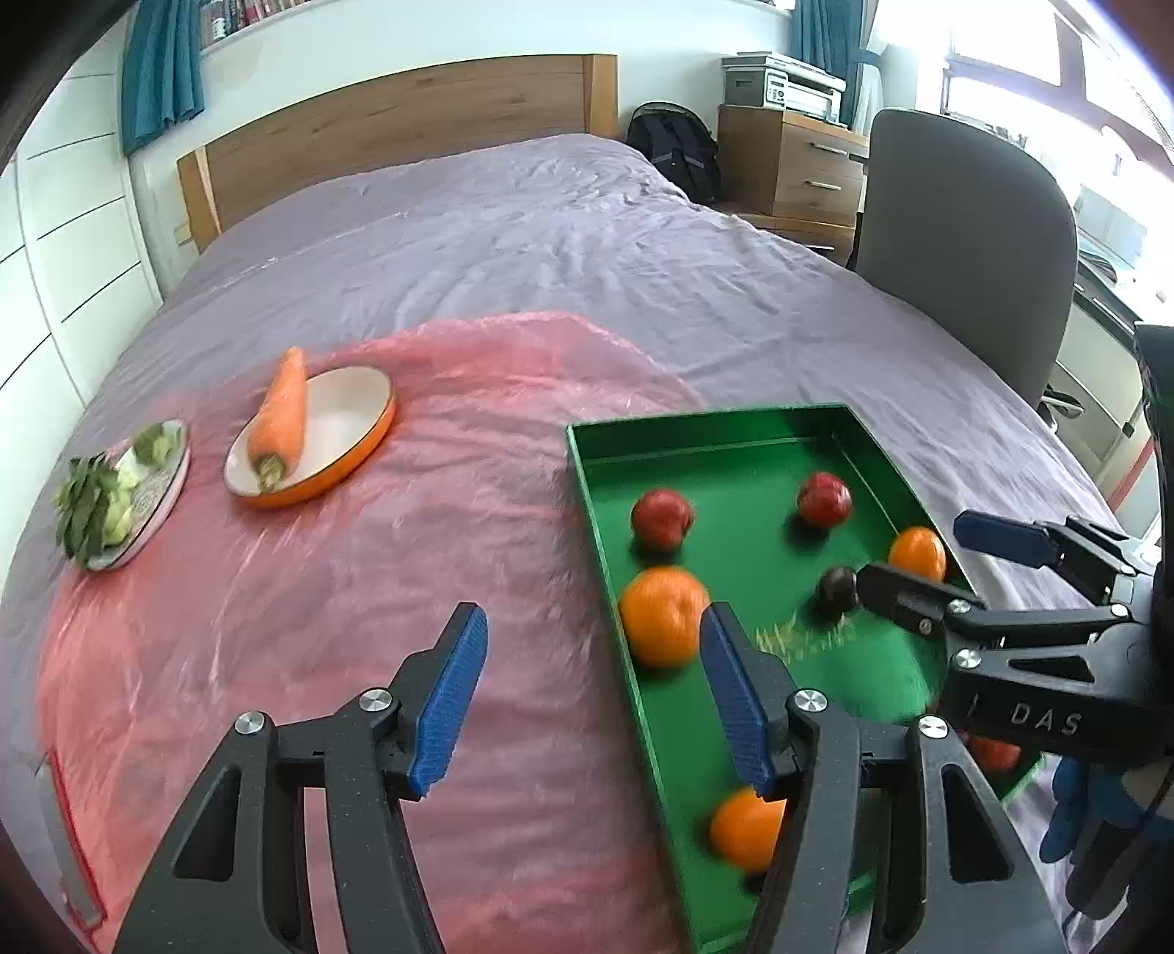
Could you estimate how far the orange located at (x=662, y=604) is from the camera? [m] 0.190
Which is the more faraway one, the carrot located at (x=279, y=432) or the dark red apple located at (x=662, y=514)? carrot
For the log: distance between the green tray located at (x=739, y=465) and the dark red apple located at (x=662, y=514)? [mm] 94
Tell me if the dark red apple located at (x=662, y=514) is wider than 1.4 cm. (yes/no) yes
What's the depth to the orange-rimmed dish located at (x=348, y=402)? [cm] 35.5
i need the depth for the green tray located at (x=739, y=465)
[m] 0.298
